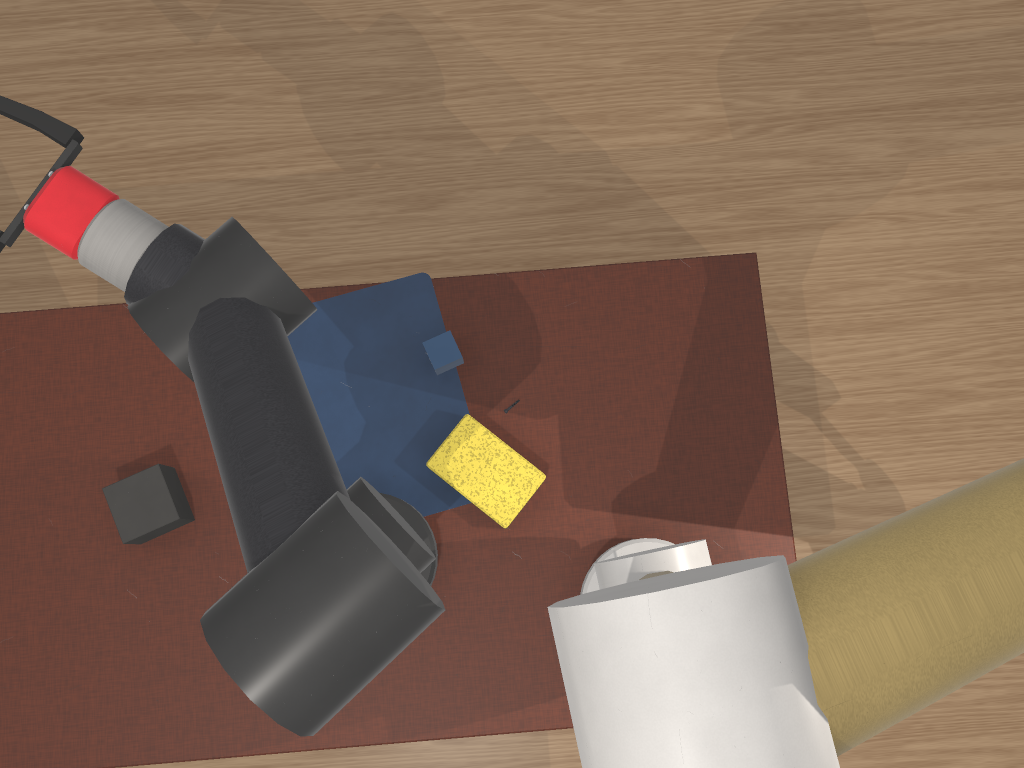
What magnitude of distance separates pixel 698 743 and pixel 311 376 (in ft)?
2.583

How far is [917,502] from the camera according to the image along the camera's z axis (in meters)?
1.687

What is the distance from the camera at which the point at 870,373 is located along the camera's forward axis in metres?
1.726

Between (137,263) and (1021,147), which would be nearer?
(137,263)

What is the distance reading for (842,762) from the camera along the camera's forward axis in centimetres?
161.3

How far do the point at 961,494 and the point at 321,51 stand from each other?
1.619 metres

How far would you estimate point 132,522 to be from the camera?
1.011 meters

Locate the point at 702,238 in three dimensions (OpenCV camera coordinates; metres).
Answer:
(0.348, -0.266, 1.769)

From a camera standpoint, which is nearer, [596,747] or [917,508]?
[596,747]

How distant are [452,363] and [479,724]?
0.387 meters

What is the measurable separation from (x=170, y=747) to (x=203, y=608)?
0.146m

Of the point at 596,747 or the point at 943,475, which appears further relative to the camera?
the point at 943,475

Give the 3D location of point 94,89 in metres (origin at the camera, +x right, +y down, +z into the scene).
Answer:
(-0.785, -0.554, 1.820)

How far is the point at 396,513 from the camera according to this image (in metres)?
0.944

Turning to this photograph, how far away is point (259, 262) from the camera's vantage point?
2.574 feet

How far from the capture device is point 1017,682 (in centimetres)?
163.5

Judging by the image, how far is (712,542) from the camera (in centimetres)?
105.8
